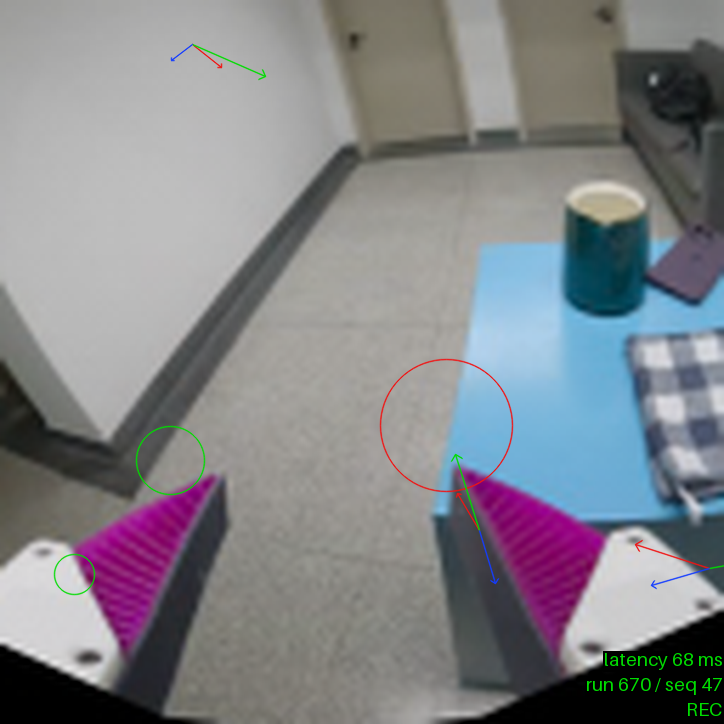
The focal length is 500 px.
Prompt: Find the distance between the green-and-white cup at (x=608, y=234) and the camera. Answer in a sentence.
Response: The distance between the camera and the green-and-white cup at (x=608, y=234) comes out to 0.45 m.

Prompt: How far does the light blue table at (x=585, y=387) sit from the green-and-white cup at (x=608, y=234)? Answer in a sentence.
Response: A string stretched from the green-and-white cup at (x=608, y=234) to the light blue table at (x=585, y=387) would measure 0.15 m.

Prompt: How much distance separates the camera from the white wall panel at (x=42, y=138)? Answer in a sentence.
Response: Measured from the camera, the white wall panel at (x=42, y=138) is 1.28 m away.

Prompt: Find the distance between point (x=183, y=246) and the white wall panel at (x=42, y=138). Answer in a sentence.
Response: The distance separating point (x=183, y=246) and the white wall panel at (x=42, y=138) is roughly 0.85 m.

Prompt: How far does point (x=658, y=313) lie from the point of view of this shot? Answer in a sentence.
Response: The z-distance from the camera to point (x=658, y=313) is 0.48 m.

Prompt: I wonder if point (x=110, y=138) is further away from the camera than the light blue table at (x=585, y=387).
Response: Yes

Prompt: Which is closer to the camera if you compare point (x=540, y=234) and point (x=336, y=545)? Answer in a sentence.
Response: Point (x=540, y=234) and point (x=336, y=545) differ in depth, and the closer of them is point (x=336, y=545).

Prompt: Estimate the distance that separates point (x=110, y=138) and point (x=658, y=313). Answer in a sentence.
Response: A straight line from point (x=110, y=138) to point (x=658, y=313) would be 1.88 m long.

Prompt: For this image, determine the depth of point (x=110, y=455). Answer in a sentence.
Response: From where the picture was taken, point (x=110, y=455) is about 1.71 m away.

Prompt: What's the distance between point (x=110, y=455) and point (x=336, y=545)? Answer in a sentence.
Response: The vector from point (x=110, y=455) to point (x=336, y=545) has a length of 0.97 m.

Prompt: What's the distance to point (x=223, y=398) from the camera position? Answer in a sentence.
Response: Point (x=223, y=398) lies at roughly 1.93 m from the camera.

